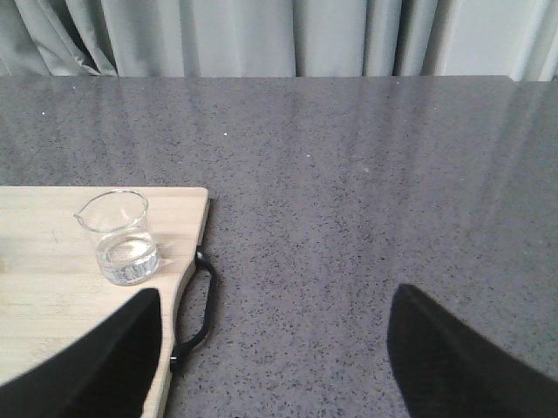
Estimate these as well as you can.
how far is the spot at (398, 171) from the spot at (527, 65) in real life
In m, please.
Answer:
0.374 meters
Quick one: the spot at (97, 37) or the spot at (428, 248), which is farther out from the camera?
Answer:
the spot at (97, 37)
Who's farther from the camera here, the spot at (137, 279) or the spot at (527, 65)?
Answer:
the spot at (527, 65)
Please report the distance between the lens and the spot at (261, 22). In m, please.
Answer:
0.655 meters
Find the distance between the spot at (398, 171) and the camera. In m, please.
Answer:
0.489 meters
